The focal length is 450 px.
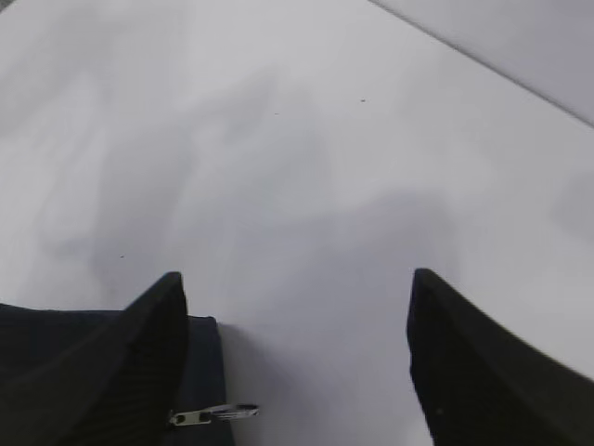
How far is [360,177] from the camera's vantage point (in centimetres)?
29.0

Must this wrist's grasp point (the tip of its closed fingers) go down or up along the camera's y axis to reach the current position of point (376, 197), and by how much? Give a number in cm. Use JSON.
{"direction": "up", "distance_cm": 3.1}

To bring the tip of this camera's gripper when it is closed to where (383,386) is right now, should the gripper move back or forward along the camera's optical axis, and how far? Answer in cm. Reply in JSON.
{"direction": "forward", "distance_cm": 10.9}

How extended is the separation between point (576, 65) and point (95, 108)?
415 millimetres

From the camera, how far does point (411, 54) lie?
0.318 metres

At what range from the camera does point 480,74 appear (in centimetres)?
28.6

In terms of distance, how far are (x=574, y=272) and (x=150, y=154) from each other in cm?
31.8

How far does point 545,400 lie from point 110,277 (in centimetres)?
33.0

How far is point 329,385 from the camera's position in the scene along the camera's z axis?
0.792 ft

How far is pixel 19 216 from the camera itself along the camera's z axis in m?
0.431

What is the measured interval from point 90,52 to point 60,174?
16.5cm

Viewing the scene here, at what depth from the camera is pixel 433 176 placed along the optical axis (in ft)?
0.884

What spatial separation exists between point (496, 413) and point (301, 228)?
0.222 m

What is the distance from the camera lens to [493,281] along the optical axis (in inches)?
9.07

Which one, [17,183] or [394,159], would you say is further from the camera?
[17,183]

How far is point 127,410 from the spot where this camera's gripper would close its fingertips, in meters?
0.049

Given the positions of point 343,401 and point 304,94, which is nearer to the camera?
point 343,401

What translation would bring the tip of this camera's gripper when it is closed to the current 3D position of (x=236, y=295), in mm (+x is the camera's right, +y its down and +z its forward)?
(-39, 31, 169)

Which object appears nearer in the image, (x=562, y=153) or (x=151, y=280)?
(x=562, y=153)

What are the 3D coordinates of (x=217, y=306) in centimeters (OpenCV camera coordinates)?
(-5.2, 6.4, 29.2)

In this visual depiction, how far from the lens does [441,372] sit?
9.8 cm

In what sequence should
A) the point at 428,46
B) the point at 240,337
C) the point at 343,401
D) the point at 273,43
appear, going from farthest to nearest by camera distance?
1. the point at 273,43
2. the point at 428,46
3. the point at 240,337
4. the point at 343,401

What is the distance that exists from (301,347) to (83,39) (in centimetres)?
47.1

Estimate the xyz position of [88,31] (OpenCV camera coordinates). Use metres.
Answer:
(-0.249, -0.207, 0.544)

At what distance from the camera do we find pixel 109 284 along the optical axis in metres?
0.341

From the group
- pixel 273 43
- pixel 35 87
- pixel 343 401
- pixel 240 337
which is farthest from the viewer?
pixel 35 87

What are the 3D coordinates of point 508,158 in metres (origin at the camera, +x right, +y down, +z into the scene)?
(0.116, -0.027, 0.255)
